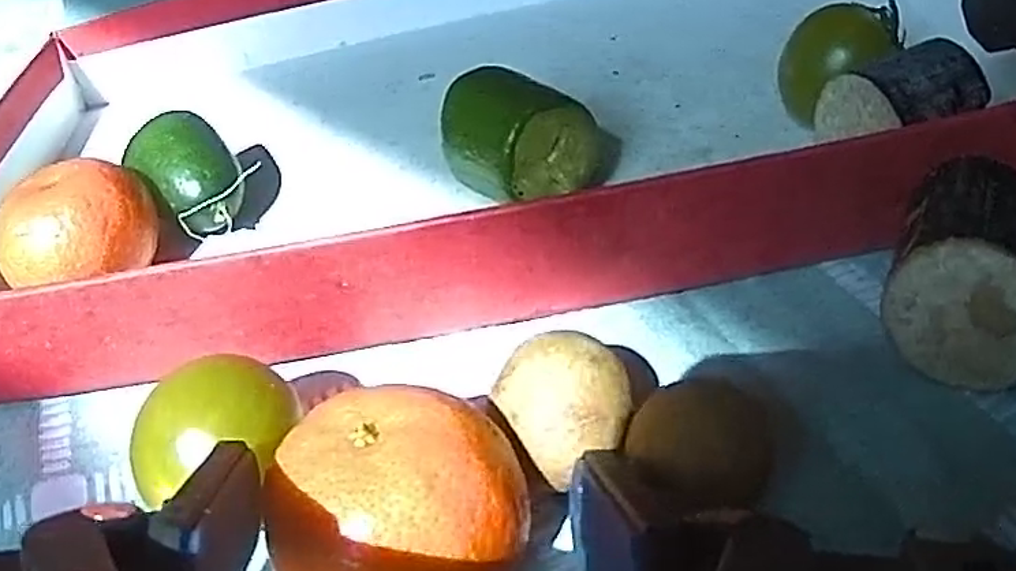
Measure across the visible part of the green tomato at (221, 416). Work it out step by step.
True span ≈ 3.2 cm
Edges: (130, 450), (293, 390)
Span in the image = √((293 - 130)² + (450 - 390)²) = 174 px
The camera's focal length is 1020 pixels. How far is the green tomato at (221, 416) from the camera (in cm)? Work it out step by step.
Distance from the camera = focal length × true span / span in the image = 1020 × 3.2 / 174 = 18.8 cm
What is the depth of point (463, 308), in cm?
22.4
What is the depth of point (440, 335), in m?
0.230
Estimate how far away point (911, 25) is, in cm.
30.5
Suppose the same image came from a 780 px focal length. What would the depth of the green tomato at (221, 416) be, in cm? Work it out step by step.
Distance from the camera = focal length × true span / span in the image = 780 × 3.2 / 174 = 14.3 cm
